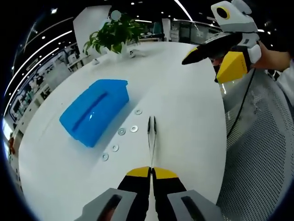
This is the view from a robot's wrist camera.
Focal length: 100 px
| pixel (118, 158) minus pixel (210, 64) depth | -268 millimetres. |
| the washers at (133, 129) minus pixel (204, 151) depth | 42 millimetres. |
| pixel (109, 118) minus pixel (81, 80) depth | -224 millimetres. |
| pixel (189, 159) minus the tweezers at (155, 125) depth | -41 millimetres. |
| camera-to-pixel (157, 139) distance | 171 millimetres. |
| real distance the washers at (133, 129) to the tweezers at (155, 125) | 44 millimetres. |
